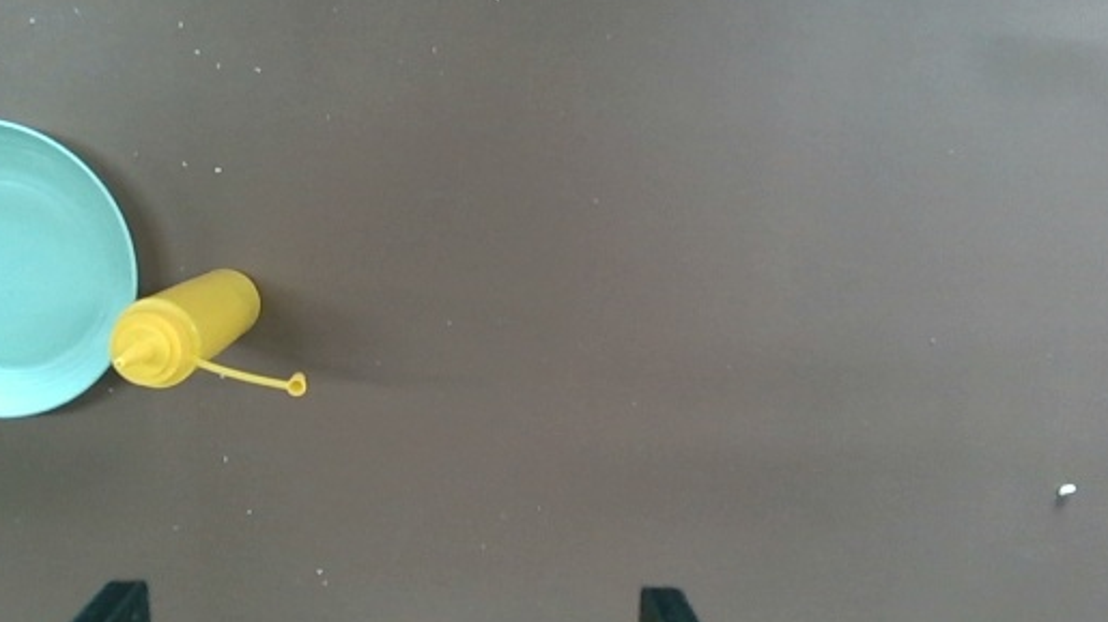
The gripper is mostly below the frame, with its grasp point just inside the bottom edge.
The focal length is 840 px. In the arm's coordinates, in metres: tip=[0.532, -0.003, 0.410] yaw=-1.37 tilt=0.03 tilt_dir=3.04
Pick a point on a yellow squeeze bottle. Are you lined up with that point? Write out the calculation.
Yellow squeeze bottle: pixel (173, 332)
Spot straight below the gripper: (440, 305)
Offset right in the image: about -0.133 m
Offset up in the image: about 0.010 m, after correcting for the viewing angle (in raw pixels, the point is below the landing spot)
Image right, in the arm's axes = (cos(yaw), sin(yaw)) = (cos(-1.37), sin(-1.37)) = (0.199, -0.980)
Image up, in the arm's axes = (-sin(yaw), cos(yaw)) = (0.980, 0.199)
Move = offset right * image right + offset up * image up = -0.133 * (0.199, -0.980) + 0.010 * (0.980, 0.199) = (-0.017, 0.132) m
Target = tip + move = (0.532, -0.003) + (-0.017, 0.132) = (0.515, 0.129) m
Length of the move = sqrt((-0.017)^2 + 0.132^2) = 0.133 m
Lined up (within 0.02 m)? 0.133 >= 0.02, so no
